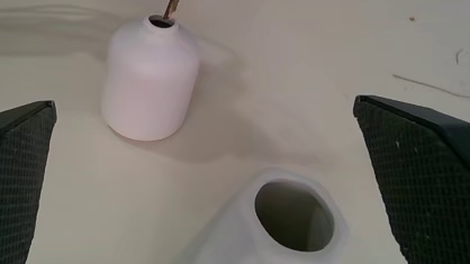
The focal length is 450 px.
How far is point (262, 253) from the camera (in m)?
0.157
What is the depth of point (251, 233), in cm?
15.8
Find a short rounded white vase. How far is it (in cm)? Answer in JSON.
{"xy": [153, 54], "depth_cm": 31.4}
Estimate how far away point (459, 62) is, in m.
0.551
